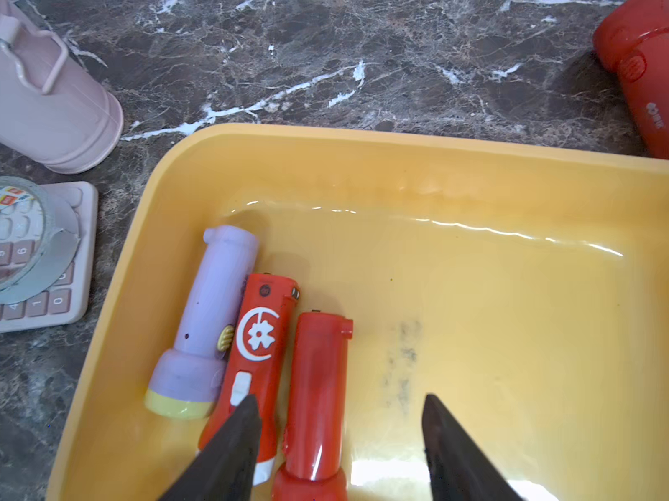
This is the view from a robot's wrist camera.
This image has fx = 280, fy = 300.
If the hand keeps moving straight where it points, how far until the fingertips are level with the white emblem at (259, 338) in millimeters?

76 millimeters.

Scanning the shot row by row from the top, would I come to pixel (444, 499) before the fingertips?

No.

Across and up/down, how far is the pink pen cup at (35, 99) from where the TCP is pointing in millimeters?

232 millimeters to the left / 87 millimeters up.

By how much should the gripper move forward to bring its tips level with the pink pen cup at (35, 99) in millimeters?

176 millimeters.

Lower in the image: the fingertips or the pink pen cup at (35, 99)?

The fingertips.

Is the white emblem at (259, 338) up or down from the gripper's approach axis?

Down.

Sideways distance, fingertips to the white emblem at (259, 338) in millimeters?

53 millimeters to the left.

